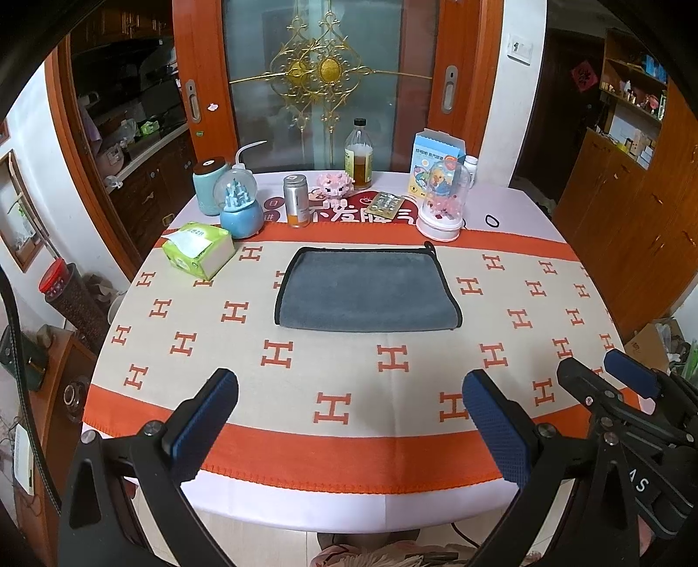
Order the metal can and the grey towel by distance to the camera: which is closest?
the grey towel

Report the depth value at the oil bottle. (Unit: centimeters) A rough figure will do.
62 centimeters

Depth to the domed toy, please. (Unit: centimeters) A rough figure will do.
51 centimeters

What is the distance between the metal can at x=297, y=201 and the oil bottle at x=359, y=155, measured point to point, in centimeters? A rough figure will do.
22 centimeters

Could you work out the distance between the green tissue pack at x=199, y=249 and the blue snow globe at x=240, y=210, in centimeters? A rough figure will do.
13 centimeters

which of the blue snow globe and the green tissue pack does the camera see from farther away
the blue snow globe

